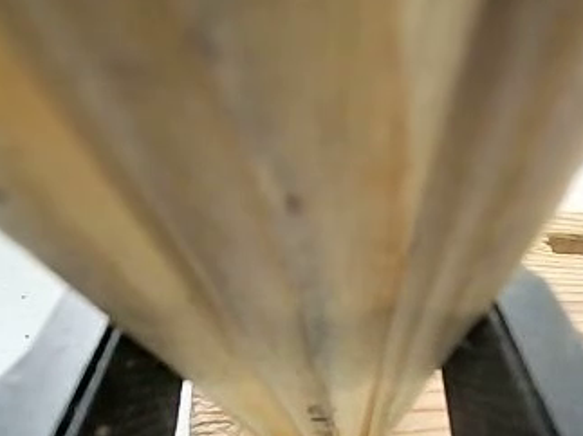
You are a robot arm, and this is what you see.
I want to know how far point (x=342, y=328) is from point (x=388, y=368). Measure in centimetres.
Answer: 1.5
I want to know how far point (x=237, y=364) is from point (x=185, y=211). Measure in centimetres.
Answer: 2.9
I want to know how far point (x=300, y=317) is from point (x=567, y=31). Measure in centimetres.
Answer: 3.9
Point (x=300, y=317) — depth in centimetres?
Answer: 6.2
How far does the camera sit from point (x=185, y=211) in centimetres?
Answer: 5.1
